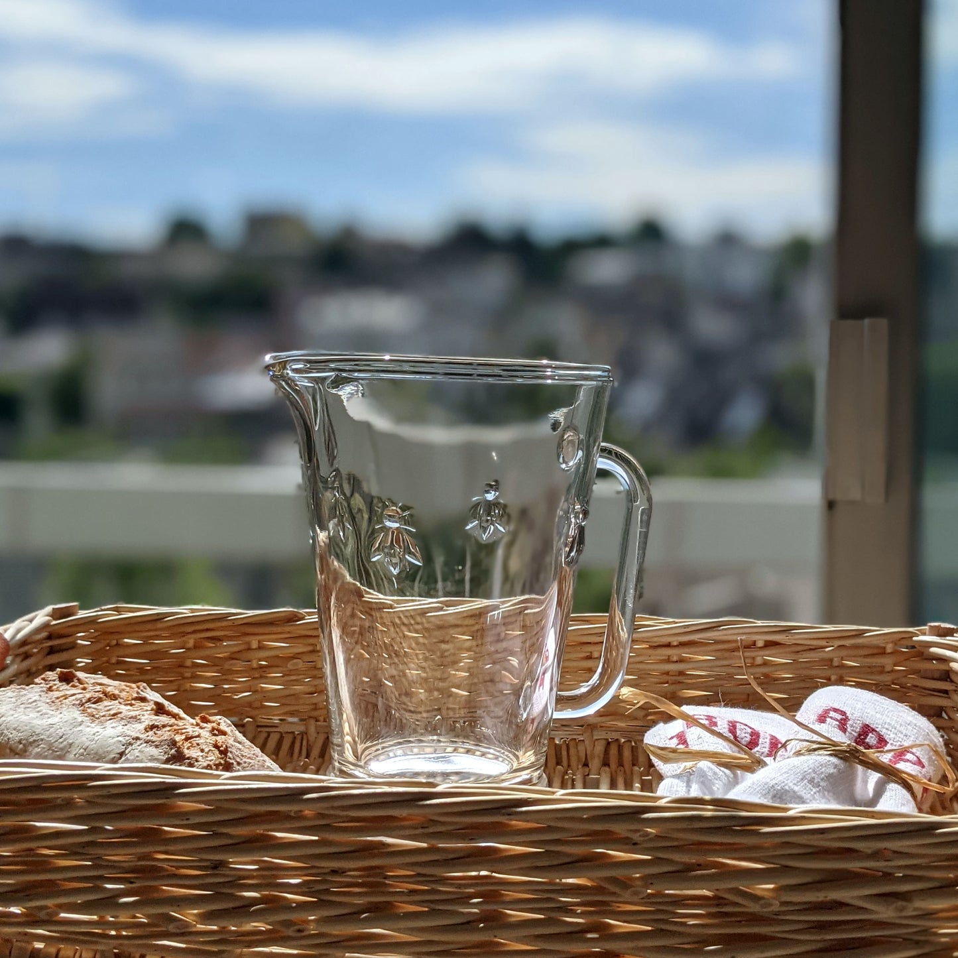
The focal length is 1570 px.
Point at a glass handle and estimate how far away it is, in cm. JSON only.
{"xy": [620, 588], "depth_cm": 70.0}
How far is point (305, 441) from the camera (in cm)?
68.7
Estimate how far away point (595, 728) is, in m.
0.791
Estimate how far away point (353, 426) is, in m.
0.668
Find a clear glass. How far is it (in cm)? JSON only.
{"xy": [454, 553], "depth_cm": 67.7}
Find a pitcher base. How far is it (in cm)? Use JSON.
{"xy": [443, 764], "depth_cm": 67.4}
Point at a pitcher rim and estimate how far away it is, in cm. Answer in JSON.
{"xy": [435, 367], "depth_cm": 64.7}
